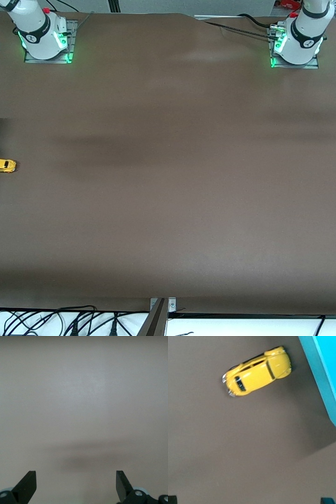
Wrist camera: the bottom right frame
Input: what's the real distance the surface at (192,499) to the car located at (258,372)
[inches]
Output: approx. 11.0 inches
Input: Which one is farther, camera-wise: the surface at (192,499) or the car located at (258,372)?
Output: the surface at (192,499)
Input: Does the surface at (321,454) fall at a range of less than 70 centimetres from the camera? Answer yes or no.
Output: yes
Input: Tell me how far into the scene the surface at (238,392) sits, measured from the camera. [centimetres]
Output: approx. 38.5 centimetres
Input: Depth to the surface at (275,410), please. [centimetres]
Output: approx. 43.3 centimetres
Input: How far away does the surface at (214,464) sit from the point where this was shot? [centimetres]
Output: approx. 45.8 centimetres
